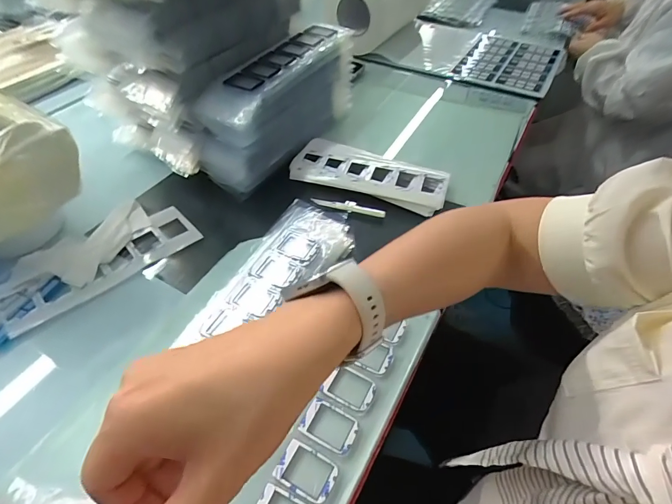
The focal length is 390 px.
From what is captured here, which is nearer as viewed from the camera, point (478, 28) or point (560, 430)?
point (560, 430)

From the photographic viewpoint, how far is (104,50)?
0.50 meters

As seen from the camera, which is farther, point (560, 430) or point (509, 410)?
point (509, 410)

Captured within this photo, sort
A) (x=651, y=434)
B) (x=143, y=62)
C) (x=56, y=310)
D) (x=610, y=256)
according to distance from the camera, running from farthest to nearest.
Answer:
(x=143, y=62)
(x=56, y=310)
(x=610, y=256)
(x=651, y=434)

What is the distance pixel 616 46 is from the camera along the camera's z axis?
986mm

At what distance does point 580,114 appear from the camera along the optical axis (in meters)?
1.12

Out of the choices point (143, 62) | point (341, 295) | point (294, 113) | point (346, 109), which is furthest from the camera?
point (346, 109)

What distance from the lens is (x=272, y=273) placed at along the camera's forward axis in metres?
0.43

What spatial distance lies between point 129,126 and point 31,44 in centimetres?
39.8

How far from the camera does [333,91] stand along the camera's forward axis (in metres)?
0.70

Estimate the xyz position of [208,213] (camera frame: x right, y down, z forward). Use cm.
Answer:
(-20.1, -6.0, 61.3)

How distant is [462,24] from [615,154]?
62.5 cm

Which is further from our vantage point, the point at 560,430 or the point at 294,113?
the point at 294,113

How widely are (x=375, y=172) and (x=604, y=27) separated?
104.4 cm

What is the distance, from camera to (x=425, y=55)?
42.81 inches

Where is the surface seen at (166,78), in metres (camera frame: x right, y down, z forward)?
(-0.225, -0.230, 0.515)

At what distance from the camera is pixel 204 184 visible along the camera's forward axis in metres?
0.58

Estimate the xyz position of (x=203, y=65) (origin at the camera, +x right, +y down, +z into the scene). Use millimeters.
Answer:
(-184, -259, 540)

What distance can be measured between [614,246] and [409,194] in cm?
33.2

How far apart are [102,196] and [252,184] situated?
0.52 meters

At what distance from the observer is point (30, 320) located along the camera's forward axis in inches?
17.45

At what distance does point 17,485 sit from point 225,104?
0.45m

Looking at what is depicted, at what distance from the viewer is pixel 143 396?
0.521 feet
